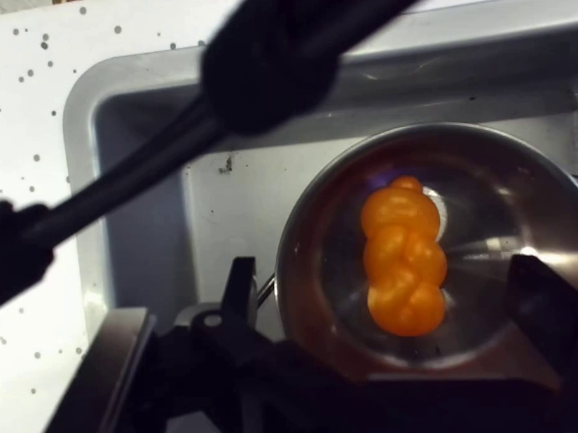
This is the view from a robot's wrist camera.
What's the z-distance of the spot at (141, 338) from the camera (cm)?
10.6 cm
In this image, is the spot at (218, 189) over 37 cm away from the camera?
no
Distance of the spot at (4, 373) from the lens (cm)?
24.5 cm
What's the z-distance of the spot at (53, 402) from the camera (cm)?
23.9 cm
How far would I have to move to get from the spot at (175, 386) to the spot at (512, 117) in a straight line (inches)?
8.2 in
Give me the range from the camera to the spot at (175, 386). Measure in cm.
11.2 cm
